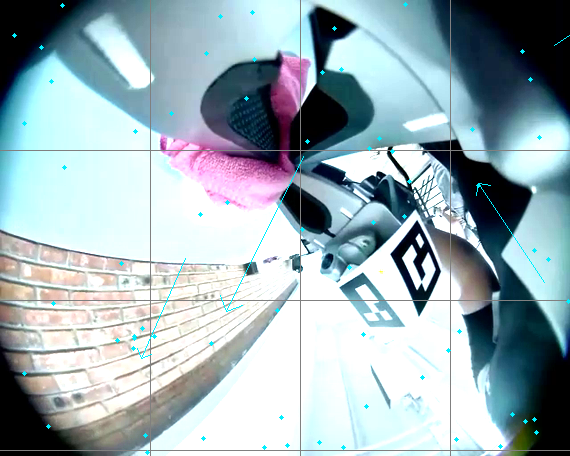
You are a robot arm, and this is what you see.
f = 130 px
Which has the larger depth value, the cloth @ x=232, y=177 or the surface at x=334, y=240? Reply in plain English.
As for the cloth @ x=232, y=177 and the surface at x=334, y=240, the farther away is the surface at x=334, y=240.
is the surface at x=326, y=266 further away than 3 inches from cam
yes
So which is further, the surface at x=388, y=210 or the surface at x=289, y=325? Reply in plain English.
Of the surface at x=388, y=210 and the surface at x=289, y=325, the more remote from the camera is the surface at x=289, y=325.
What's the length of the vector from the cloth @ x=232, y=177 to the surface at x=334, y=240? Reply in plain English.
In the real scene, the cloth @ x=232, y=177 and the surface at x=334, y=240 are separated by 4.3 inches, point to point.
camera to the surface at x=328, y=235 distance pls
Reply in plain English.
The camera depth at the surface at x=328, y=235 is 5.4 inches.
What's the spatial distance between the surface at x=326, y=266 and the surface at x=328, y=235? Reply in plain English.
Measured in 3D, the distance from the surface at x=326, y=266 to the surface at x=328, y=235 is 1.3 inches.
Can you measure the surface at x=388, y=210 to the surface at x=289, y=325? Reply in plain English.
The estimated distance from the surface at x=289, y=325 to the surface at x=388, y=210 is 70.1 inches.
